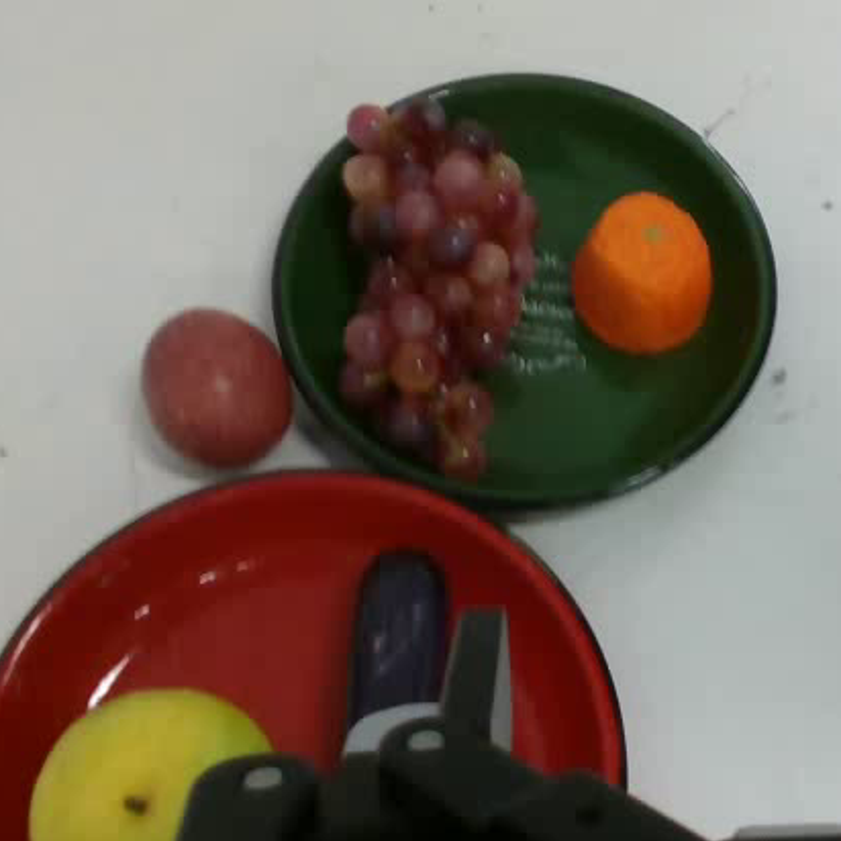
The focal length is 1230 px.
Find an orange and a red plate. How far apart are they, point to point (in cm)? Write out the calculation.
Orange: at (641, 270), depth ≈ 52.8 cm
Red plate: at (223, 592), depth ≈ 50.6 cm
Gap in the image plane ≈ 22.0 cm
Depth gap = 52.8 − 50.6 = 2.2 cm
Distance = √(gap in the image plane² + depth gap²) = √(22.0² + 2.2²) = 22.1 cm
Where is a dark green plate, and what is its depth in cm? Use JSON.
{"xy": [597, 419], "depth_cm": 55.0}
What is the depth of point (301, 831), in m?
0.122
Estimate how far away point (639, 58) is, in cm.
63.3
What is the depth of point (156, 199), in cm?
58.9
